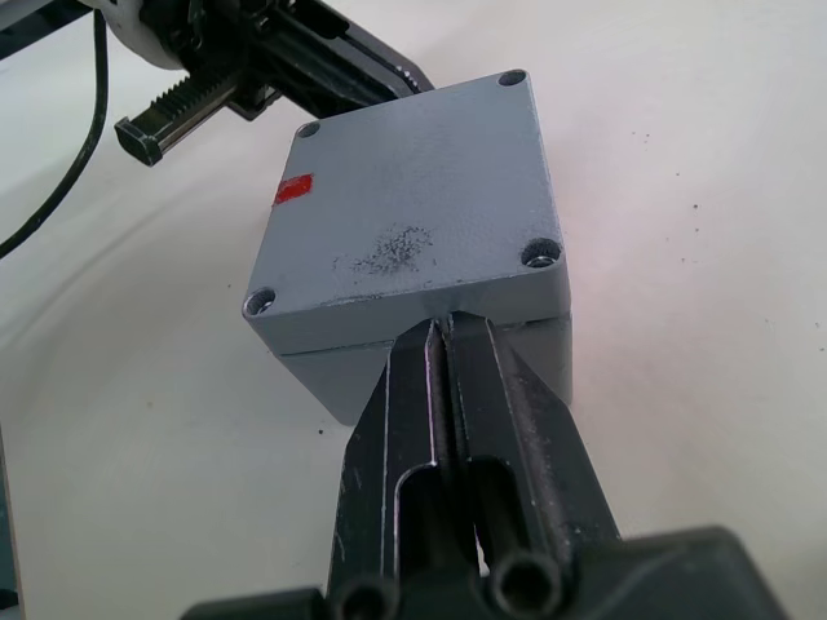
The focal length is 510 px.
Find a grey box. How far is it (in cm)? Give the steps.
Position in the image: (415, 213)
Edges: (255, 266), (559, 233)
Span in the image = √((559 − 255)² + (266 − 233)²) = 306 px
Physical span ≈ 6.6 cm
Distance from the camera = focal length × physical span ÷ span in the image = 510 × 6.6 ÷ 306 = 11.0 cm
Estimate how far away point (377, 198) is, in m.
0.118
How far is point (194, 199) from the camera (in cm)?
24.3
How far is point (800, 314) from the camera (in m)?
0.150
